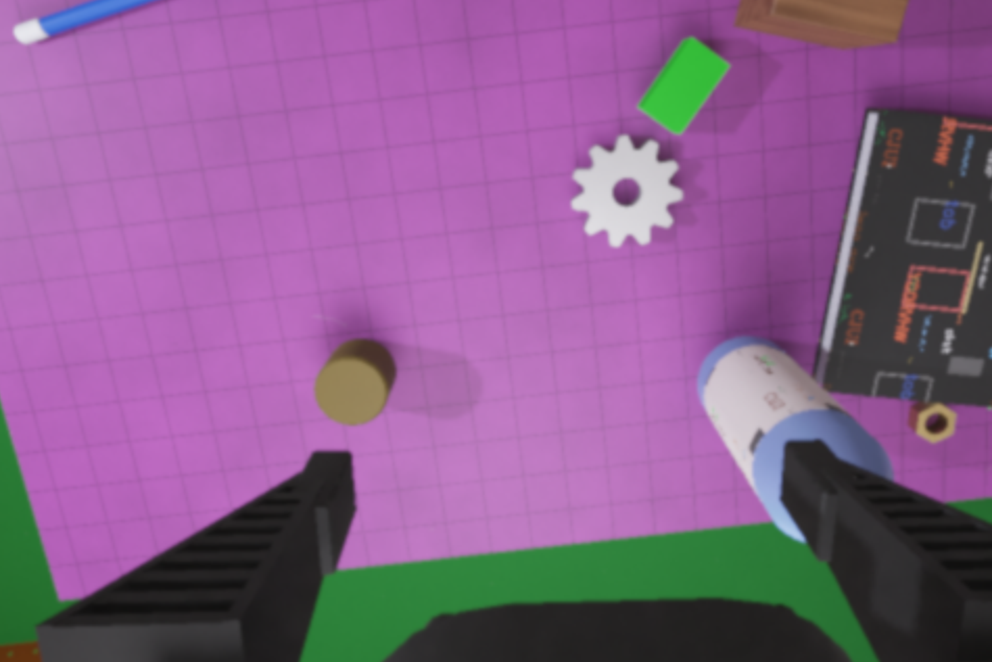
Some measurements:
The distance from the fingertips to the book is 30.8 centimeters.
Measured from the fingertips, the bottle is 19.8 centimeters away.
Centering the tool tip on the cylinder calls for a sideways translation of 8.3 centimeters to the left.
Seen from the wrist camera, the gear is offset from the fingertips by 5.5 centimeters to the right.
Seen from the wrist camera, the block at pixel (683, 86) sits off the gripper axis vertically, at 6.3 centimeters up.
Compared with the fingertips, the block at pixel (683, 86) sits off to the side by 7.1 centimeters to the right.
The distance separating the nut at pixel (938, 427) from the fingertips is 34.0 centimeters.
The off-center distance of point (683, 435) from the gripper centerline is 8.3 centimeters to the right.
